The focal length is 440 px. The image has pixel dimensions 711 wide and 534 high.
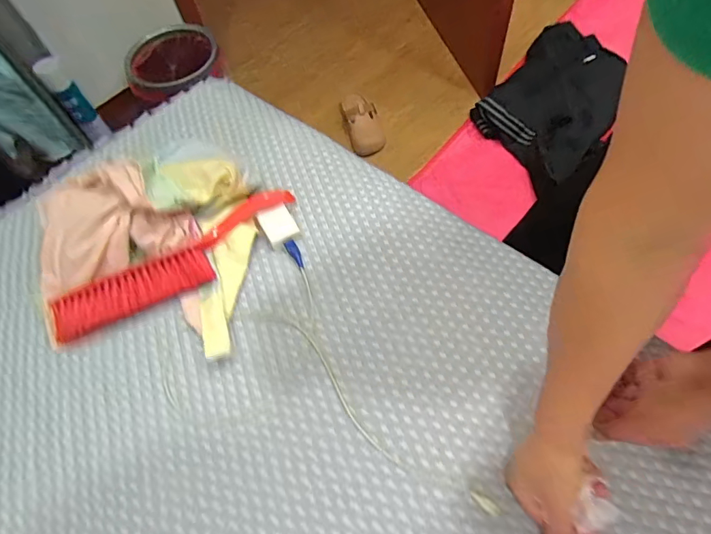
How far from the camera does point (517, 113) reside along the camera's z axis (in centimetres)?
129.7

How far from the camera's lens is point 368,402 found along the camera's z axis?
51.8 cm

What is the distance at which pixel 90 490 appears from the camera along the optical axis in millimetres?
500

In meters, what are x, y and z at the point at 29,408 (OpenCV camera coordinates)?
(-0.404, 0.175, 0.544)

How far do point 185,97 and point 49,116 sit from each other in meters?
0.597

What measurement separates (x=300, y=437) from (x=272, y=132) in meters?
0.500

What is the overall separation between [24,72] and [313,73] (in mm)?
836

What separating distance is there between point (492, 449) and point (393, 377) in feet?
0.435

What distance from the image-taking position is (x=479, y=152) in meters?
1.324

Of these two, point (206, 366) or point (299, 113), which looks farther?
point (299, 113)

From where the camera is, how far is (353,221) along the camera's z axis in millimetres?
654

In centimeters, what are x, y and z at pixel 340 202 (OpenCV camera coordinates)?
(-2.3, -9.9, 67.2)

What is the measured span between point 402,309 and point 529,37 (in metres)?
1.846

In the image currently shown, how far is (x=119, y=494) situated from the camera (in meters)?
0.496

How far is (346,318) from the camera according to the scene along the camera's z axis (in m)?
0.576

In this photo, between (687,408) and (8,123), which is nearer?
(687,408)

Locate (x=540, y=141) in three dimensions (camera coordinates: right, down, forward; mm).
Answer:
(538, -366, 1277)

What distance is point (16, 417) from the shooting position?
0.540m

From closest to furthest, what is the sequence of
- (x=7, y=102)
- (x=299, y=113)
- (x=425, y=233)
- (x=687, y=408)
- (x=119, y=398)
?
(x=687, y=408), (x=119, y=398), (x=425, y=233), (x=7, y=102), (x=299, y=113)

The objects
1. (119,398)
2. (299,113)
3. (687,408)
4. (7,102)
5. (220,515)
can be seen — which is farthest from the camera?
(299,113)

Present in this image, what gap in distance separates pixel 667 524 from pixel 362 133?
1.182 metres

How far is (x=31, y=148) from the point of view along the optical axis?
118.8 cm

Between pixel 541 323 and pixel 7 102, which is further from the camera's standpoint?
pixel 7 102
